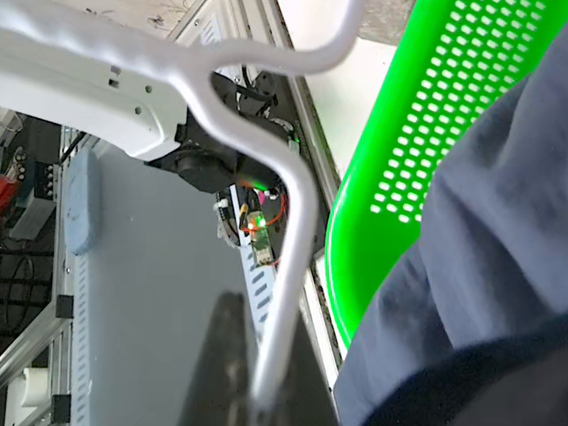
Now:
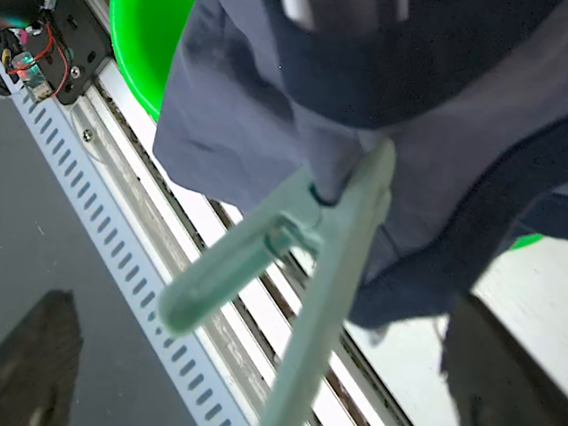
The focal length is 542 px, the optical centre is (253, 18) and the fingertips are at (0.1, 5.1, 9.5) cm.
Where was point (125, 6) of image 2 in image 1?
[345, 223]
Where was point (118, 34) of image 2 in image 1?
[333, 246]
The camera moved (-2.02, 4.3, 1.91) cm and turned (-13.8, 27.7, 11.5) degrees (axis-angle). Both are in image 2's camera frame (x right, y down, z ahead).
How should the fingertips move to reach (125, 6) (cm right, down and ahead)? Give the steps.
Same point in image 1: (345, 223)
Lens distortion: small, but non-square pixels can throw off triangulation
Estimated depth ≈ 32.5 cm
Right of the camera = (x - centre x) * depth / focal length = (125 - 253) * 32.5 / 542 = -7.7 cm
Down from the camera = (y - centre y) * depth / focal length = (6 - 18) * 32.5 / 542 = -0.7 cm
From the fingertips = (right, down, depth) - fingertips = (-7.7, -0.7, 32.5) - (0.1, 5.1, 9.5) = (-7.8, -5.8, 23.0) cm
Would closing now pinch that exact spot? no
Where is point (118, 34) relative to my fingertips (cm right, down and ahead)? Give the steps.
Same point in image 1: (333, 246)
Lens distortion: small, but non-square pixels can throw off triangulation
Estimated depth ≈ 32.4 cm
Right of the camera = (x - centre x) * depth / focal length = (118 - 253) * 32.4 / 542 = -8.1 cm
Down from the camera = (y - centre y) * depth / focal length = (34 - 18) * 32.4 / 542 = 1.0 cm
From the fingertips = (right, down, depth) - fingertips = (-8.1, 1.0, 32.4) - (0.1, 5.1, 9.5) = (-8.2, -4.1, 22.9) cm
Would closing now pinch that exact spot? no
